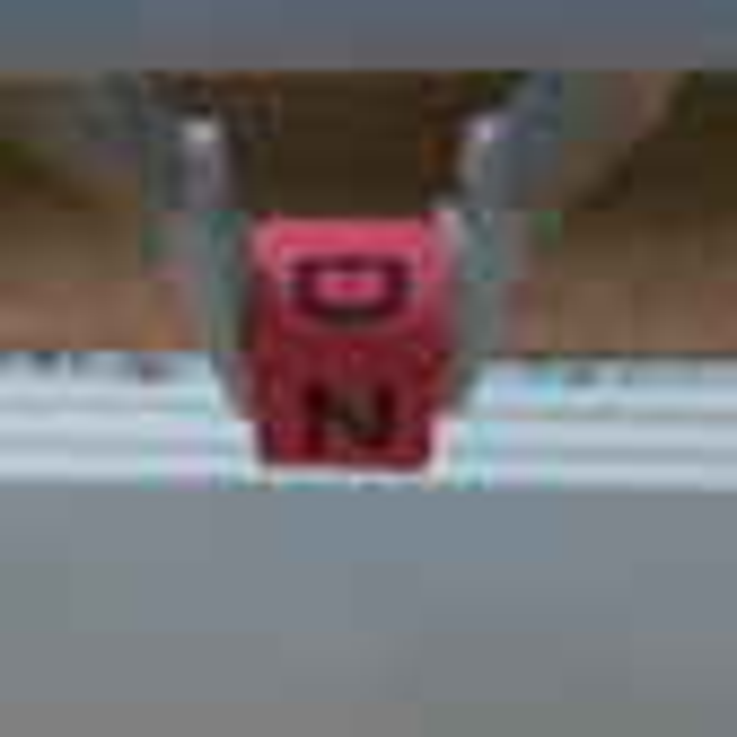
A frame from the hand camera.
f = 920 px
Pick the farther one: pixel (171, 688) or pixel (601, 548).
Pixel (601, 548)

I'd like the distance from the camera to the white ledge at (486, 443).
26.6cm

Can you tell how far pixel (627, 267) is from the camera?
34.6cm

From where the camera stands, is pixel (592, 706) or pixel (425, 522) closer?
Pixel (592, 706)

Guess how far pixel (135, 679) is from the lens.
19.9cm

How far into the scene is pixel (223, 100), counting from the camera?
50.9cm

how far is pixel (425, 522) from the white ledge at (486, 443) in real life
3.8cm

dist pixel (135, 679) to pixel (171, 688)?
0.8cm

